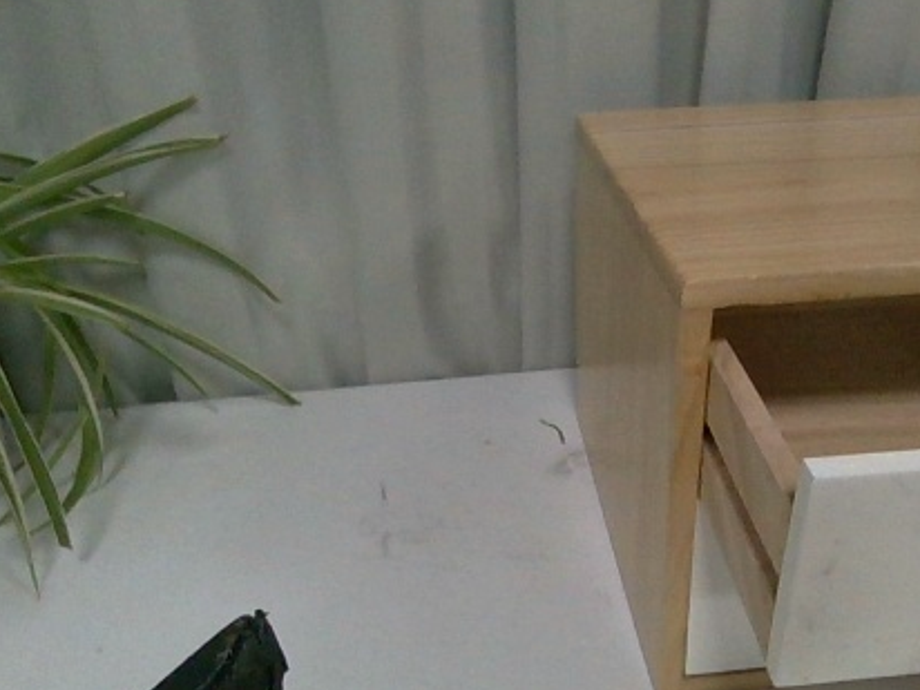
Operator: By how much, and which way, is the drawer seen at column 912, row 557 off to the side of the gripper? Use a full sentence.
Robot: Relative to the jaws, the side-to-side position of the drawer seen at column 912, row 557 is 94 mm to the right.
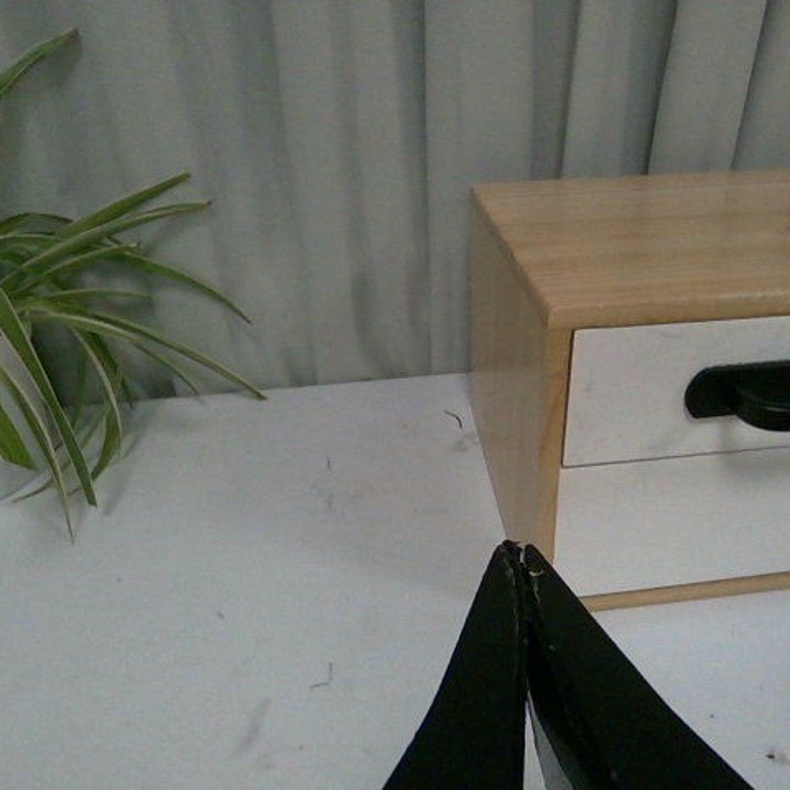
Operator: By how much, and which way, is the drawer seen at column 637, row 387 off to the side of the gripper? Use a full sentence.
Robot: Relative to the jaws, the side-to-side position of the drawer seen at column 637, row 387 is 89 mm to the right.
